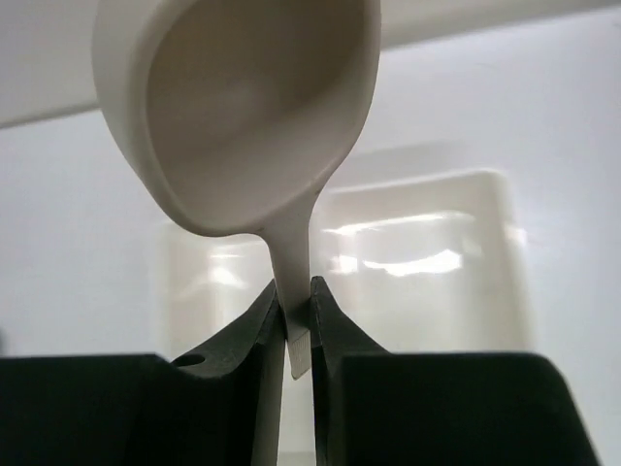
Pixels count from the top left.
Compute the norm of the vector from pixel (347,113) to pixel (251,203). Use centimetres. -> 4.2 cm.
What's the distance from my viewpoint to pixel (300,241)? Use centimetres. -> 11.8 cm.
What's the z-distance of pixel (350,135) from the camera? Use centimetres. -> 12.0 cm.
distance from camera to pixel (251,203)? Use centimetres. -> 10.7 cm.
